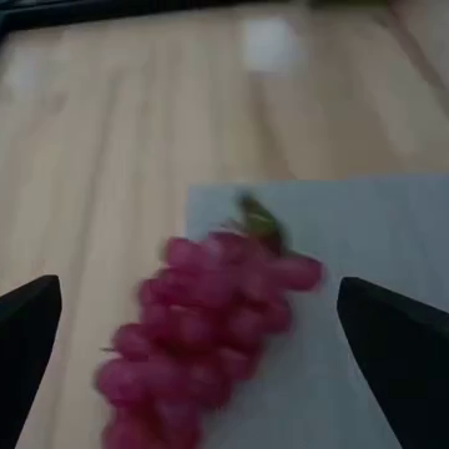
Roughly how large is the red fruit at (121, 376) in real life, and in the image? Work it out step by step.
Real size ≈ 1.9 cm
Edge pixels: (121, 359), (121, 405)
Size in the image = 405 - 359 = 46 px
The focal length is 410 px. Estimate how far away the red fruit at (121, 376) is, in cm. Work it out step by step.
Distance from the camera = focal length · real size / size in the image = 410 · 1.9 / 46 = 16.9 cm
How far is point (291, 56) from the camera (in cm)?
35.5
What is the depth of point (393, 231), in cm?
23.9
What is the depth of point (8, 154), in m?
0.329
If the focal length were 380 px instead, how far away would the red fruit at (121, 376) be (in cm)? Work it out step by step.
Distance from the camera = focal length · real size / size in the image = 380 · 1.9 / 46 = 15.7 cm
